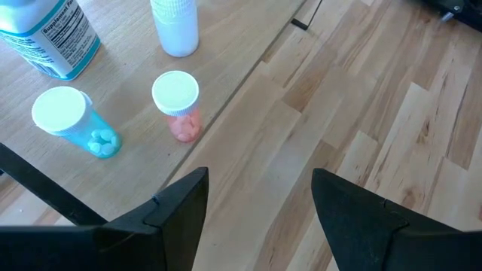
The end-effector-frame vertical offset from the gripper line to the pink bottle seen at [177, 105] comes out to 25 mm up.
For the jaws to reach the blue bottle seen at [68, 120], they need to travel 102 mm left, 21 mm up and 25 mm forward.
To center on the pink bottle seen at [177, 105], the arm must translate left.
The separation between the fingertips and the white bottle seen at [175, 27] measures 143 mm.
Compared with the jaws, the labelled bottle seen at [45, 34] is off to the left.
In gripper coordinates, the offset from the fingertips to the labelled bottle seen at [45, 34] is 140 mm left, 65 mm up and 75 mm forward.
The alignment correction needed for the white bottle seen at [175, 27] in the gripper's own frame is 62 mm left and 71 mm up.
